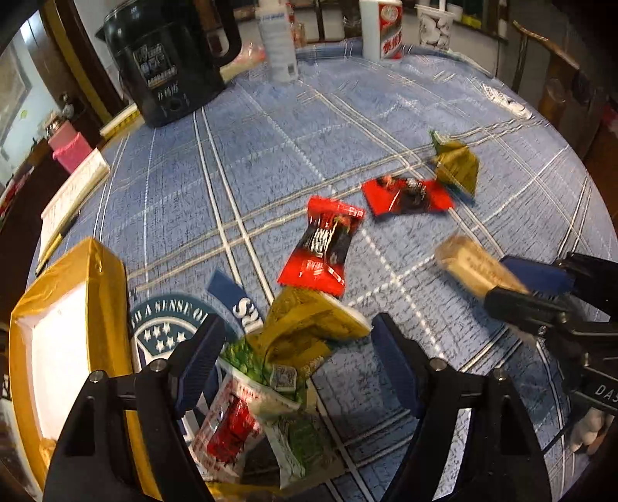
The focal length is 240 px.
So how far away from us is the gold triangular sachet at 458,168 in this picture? 5.3in
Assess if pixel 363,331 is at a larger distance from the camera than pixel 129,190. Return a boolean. false
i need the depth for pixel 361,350 4.5in
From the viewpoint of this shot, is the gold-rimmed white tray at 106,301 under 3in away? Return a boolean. false
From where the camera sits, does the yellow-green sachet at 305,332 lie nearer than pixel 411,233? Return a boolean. true
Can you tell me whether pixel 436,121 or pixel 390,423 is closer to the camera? pixel 390,423
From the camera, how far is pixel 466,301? 4.5in
